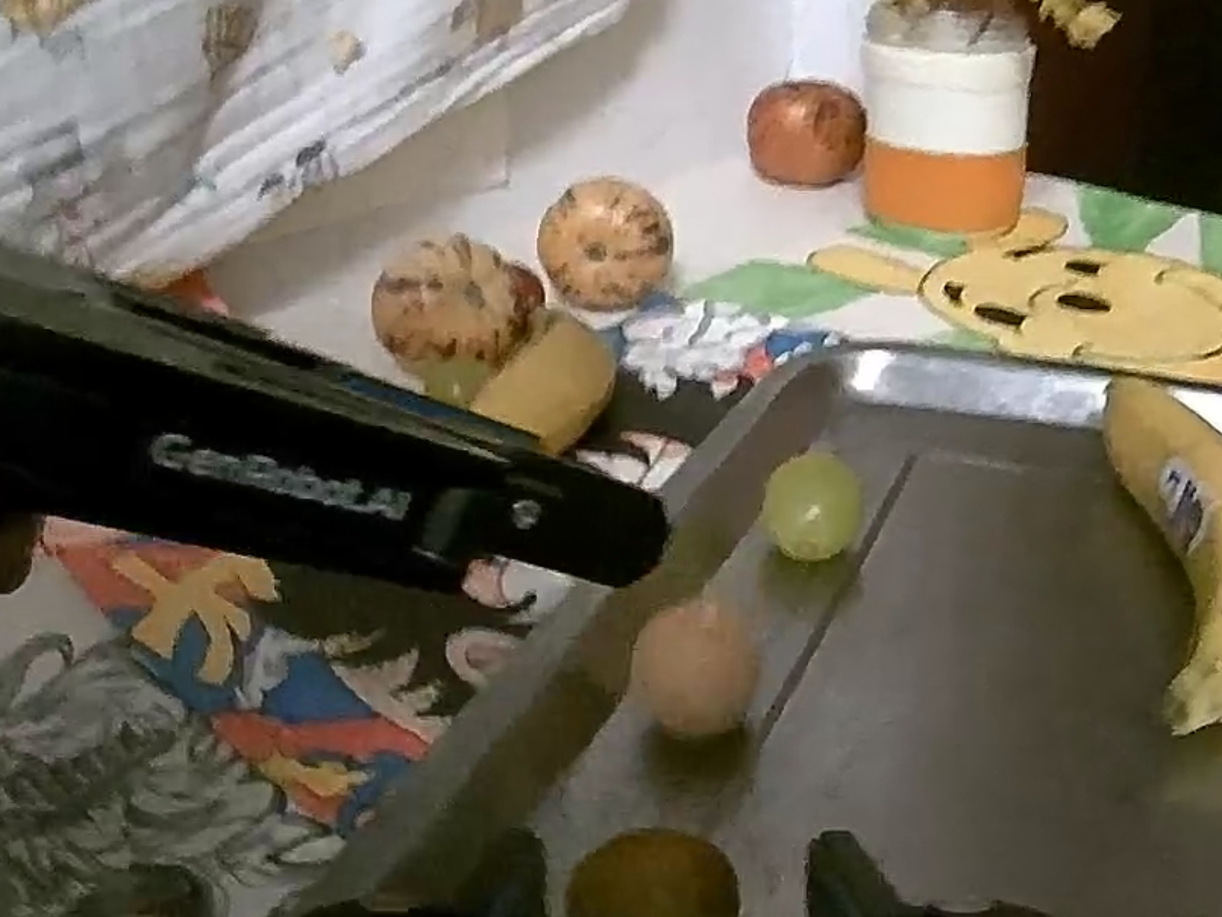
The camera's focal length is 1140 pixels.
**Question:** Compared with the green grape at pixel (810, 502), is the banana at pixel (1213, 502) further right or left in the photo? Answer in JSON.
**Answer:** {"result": "right"}

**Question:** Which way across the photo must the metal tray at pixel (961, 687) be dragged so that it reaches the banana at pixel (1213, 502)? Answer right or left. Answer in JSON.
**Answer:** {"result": "right"}

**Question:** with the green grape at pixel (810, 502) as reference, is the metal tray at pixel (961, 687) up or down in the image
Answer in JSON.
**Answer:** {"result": "down"}

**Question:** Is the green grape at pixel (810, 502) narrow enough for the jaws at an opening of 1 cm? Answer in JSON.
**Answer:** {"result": false}

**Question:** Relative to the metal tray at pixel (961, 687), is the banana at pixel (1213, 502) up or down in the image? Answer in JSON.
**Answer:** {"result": "up"}

